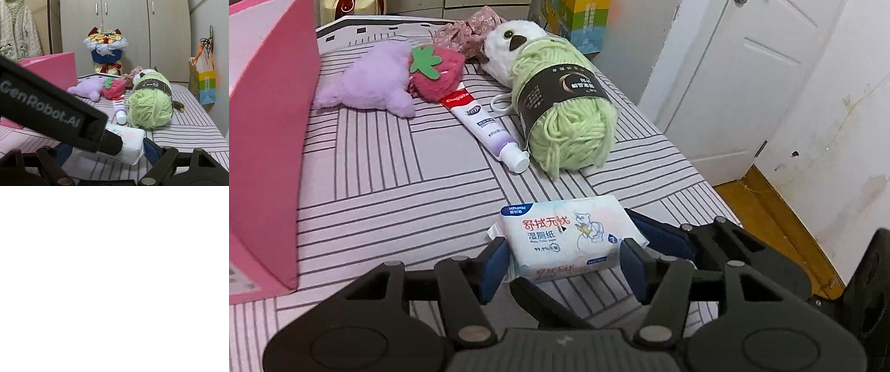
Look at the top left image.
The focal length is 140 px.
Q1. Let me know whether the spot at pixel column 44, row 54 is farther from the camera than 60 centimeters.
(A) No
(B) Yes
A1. B

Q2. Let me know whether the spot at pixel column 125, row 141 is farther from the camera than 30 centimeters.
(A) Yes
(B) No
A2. B

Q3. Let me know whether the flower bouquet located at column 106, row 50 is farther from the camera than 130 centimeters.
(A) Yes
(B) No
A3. B

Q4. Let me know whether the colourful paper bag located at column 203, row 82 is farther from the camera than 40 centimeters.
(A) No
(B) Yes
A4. B

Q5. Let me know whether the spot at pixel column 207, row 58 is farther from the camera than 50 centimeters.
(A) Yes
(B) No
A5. A

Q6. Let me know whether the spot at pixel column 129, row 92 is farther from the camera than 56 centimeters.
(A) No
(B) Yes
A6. A

